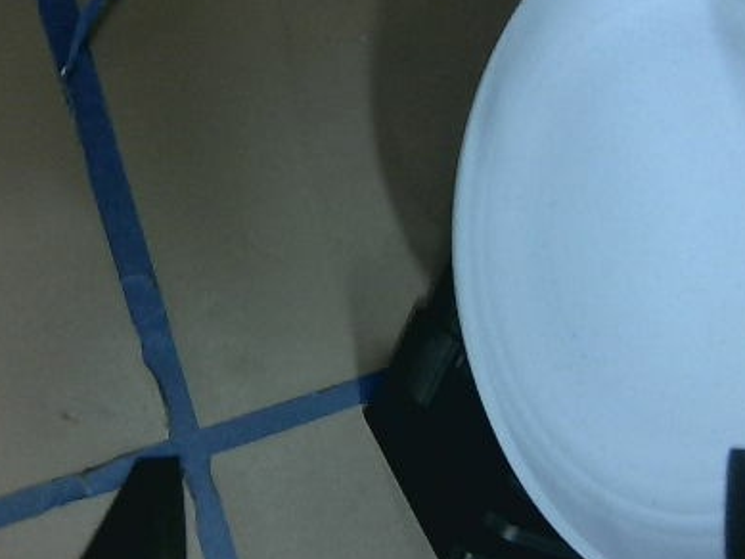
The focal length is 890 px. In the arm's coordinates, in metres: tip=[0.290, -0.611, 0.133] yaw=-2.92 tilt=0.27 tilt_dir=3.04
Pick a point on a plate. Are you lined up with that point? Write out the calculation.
Plate: at (721, 196)
Spot straight below the gripper: (323, 272)
Error right in the picture ≈ 0.128 m
Error up in the picture ≈ 0.017 m
Picture right, in the arm's axes = (cos(yaw), sin(yaw)) = (cos(-2.92), sin(-2.92)) = (-0.976, -0.220)
Picture up, in the arm's axes = (-sin(yaw), cos(yaw)) = (0.220, -0.976)
Move = error right × picture right + error up × picture up = 0.128 × (-0.976, -0.220) + 0.017 × (0.220, -0.976) = (-0.121, -0.045) m
Goal = tip + move = (0.290, -0.611) + (-0.121, -0.045) = (0.169, -0.656) m
Distance to move = √((-0.121)² + (-0.045)²) = 0.129 m
Lined up (within 0.02 m)? 0.129 ≥ 0.02, so no
